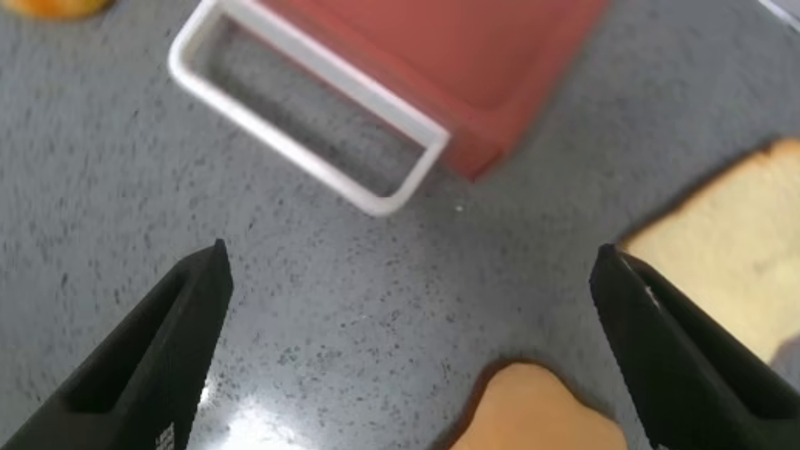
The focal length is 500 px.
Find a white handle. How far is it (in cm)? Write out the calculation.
Position in the image: (278, 139)
Endpoints: (272, 147), (335, 55)
Apparent size = √((335 - 272)² + (147 - 55)²) = 112 px
True size ≈ 5.6 cm
Depth = focal length · true size / apparent size = 500 · 5.6 / 112 = 25.0 cm
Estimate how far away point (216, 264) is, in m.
0.119
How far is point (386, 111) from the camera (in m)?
0.265
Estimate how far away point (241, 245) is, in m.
0.305
